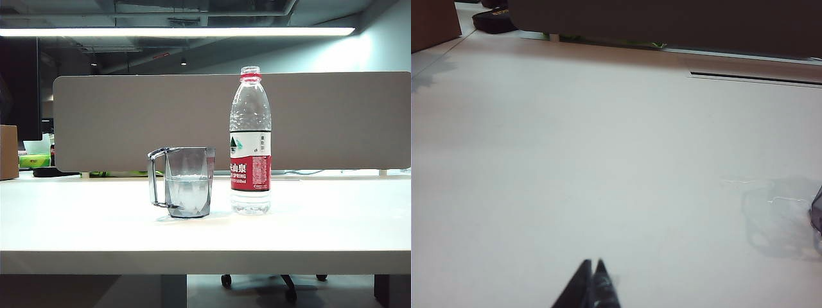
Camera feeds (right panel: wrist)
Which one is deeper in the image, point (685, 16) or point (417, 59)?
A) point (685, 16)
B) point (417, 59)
A
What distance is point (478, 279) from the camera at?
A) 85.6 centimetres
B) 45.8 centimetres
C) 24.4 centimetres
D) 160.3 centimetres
C
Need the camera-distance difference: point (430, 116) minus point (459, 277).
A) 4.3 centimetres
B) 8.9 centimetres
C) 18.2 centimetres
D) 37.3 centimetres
C
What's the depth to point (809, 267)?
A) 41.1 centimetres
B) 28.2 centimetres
B
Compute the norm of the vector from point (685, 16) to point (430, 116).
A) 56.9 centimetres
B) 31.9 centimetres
A
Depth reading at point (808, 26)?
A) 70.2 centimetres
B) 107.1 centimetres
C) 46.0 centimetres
A
